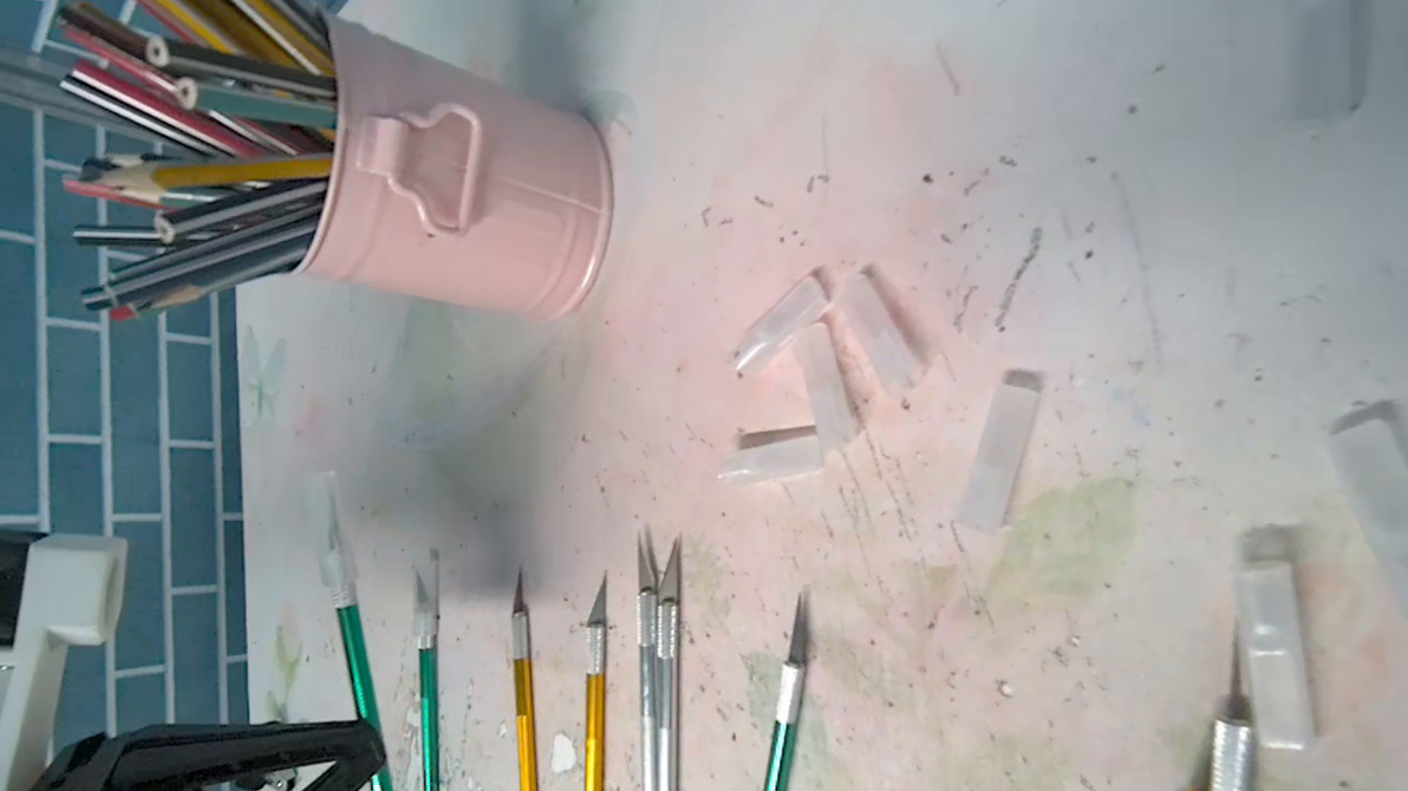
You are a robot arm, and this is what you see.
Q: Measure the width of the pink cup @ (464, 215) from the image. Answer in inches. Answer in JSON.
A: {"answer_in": 4.5}
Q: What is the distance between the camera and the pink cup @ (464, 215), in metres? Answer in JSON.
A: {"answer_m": 0.309}
